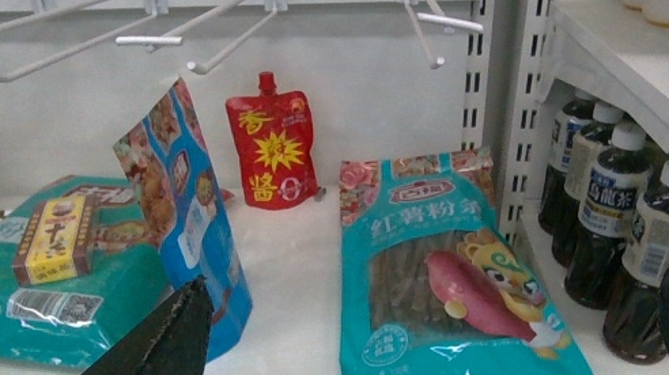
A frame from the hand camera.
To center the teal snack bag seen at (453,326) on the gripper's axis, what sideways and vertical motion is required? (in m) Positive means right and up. 0.054, -0.275
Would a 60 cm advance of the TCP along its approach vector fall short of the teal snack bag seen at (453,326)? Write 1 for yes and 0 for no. 0
